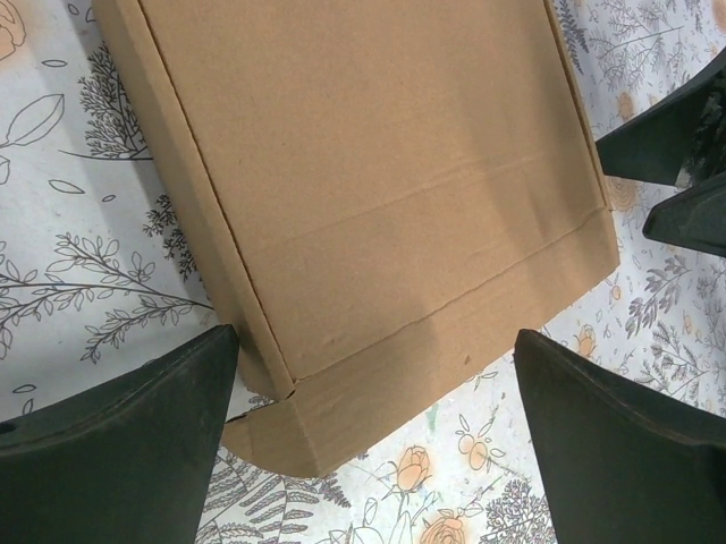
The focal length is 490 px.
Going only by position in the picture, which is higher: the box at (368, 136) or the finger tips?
the box at (368, 136)

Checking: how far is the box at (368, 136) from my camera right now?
~6.6 inches

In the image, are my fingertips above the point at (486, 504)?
yes

